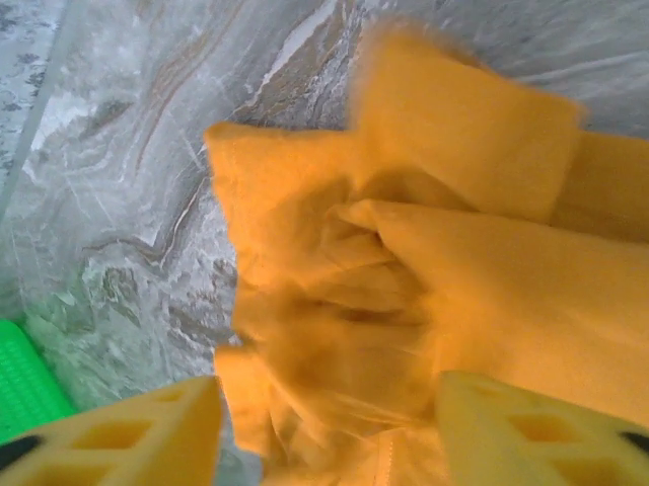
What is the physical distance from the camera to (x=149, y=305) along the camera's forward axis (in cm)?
27.9

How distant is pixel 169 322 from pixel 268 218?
0.483ft

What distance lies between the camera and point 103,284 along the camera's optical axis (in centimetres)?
30.6

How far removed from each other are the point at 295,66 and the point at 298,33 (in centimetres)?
1.2

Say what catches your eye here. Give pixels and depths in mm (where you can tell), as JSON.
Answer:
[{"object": "basket", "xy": [20, 390], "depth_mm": 390}, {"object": "t-shirt", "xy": [406, 263]}]

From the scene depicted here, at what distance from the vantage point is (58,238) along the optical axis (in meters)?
0.324

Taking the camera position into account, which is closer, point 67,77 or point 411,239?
point 411,239

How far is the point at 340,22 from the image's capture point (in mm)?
147

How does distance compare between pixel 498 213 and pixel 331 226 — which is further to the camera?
pixel 331 226

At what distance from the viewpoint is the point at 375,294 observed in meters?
0.146

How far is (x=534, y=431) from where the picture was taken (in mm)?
72

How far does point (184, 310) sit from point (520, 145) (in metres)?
0.221

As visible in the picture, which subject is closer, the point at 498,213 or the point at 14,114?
the point at 498,213

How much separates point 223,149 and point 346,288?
0.264ft

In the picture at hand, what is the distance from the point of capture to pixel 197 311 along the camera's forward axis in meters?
0.251

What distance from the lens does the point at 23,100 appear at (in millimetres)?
284

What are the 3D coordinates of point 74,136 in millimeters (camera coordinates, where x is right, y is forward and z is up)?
(-169, 264, 72)

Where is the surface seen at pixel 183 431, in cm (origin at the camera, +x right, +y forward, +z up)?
(-2.6, 7.2, -3.4)
